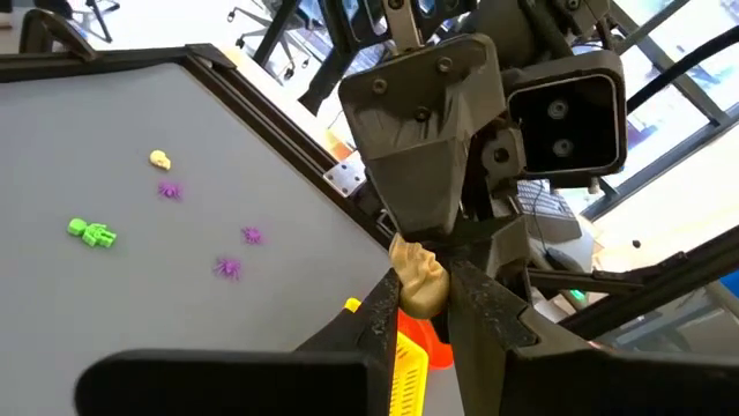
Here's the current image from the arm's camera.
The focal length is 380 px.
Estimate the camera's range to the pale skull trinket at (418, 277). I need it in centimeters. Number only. 9.6
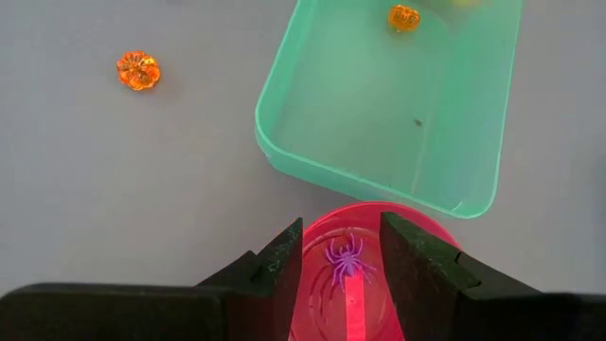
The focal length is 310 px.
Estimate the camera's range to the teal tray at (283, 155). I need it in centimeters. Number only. 13.9
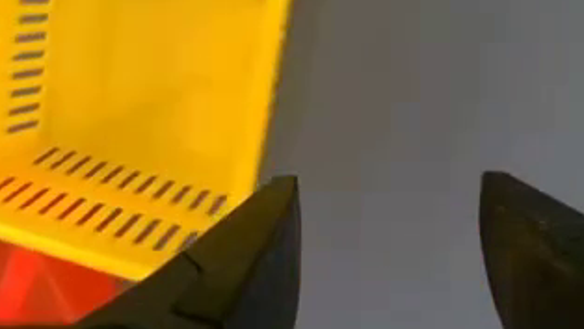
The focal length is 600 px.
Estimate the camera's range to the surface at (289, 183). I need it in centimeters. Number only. 10.2
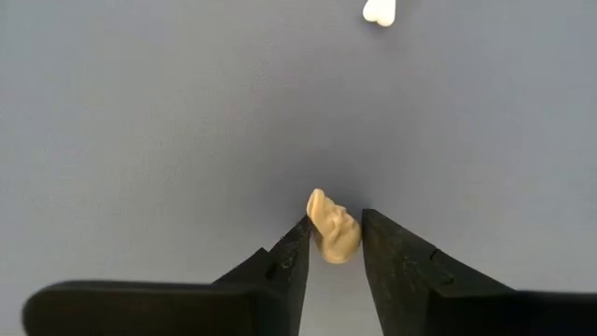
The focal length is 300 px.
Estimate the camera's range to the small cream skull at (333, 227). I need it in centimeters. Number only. 9.7
